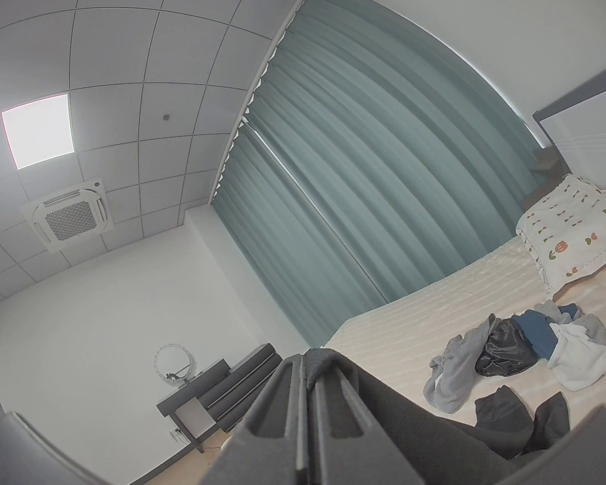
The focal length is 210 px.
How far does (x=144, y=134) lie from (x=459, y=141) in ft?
8.667

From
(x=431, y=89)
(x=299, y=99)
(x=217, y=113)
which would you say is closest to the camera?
(x=431, y=89)

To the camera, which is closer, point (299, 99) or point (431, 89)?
point (431, 89)

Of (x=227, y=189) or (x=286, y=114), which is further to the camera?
(x=227, y=189)

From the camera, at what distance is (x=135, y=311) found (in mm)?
2329

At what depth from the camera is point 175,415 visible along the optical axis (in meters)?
1.820

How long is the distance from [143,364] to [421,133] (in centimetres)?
375.9

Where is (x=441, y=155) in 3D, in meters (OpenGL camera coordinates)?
(0.954, 0.599, -1.242)

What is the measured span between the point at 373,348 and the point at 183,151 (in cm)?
265.6

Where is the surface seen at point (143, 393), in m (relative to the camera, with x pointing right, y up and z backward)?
(-1.986, -1.858, -1.866)

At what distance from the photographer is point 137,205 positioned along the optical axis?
7.456 ft

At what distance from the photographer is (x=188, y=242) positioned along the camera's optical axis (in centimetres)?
323.0

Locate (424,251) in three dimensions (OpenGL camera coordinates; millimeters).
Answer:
(961, -66, -1538)

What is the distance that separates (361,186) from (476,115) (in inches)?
40.00

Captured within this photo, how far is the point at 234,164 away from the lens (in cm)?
265.7

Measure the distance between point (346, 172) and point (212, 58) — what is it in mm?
1598

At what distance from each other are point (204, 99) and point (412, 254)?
2431mm

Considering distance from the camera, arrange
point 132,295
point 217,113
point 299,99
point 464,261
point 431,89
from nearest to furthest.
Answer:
point 431,89, point 464,261, point 299,99, point 217,113, point 132,295

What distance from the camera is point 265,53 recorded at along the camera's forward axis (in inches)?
66.52

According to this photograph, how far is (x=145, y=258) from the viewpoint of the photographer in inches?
108.36

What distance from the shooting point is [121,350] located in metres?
1.984

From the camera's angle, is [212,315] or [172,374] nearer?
[172,374]

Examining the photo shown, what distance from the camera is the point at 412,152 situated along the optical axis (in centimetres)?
135.7
